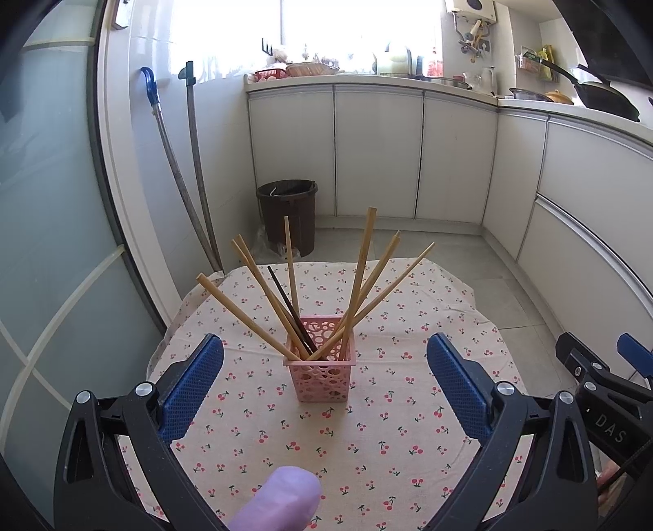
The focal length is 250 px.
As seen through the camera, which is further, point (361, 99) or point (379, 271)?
point (361, 99)

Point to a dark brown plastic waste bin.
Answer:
[289, 211]

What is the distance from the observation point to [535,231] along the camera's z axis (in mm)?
721

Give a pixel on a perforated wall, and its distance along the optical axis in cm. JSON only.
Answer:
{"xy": [323, 378], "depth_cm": 27.0}

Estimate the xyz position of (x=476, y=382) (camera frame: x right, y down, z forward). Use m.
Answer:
(0.051, 0.040, 0.068)

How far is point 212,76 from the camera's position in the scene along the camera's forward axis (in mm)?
636

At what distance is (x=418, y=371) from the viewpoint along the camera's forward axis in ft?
1.11

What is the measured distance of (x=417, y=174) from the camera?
1086mm

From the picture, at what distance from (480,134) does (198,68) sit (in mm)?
1213

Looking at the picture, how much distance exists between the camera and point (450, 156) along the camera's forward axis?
3.321 feet

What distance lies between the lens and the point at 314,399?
11.89 inches

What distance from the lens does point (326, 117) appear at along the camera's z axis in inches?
38.60

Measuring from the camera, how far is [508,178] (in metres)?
0.88

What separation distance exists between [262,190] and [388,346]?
89.5 centimetres

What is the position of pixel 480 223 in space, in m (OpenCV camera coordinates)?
(0.846, -0.239, 1.182)

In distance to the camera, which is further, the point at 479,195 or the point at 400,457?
the point at 479,195

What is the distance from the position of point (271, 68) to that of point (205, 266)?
103.3 cm

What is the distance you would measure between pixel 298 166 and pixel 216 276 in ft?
2.45

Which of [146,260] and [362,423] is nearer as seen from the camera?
[362,423]
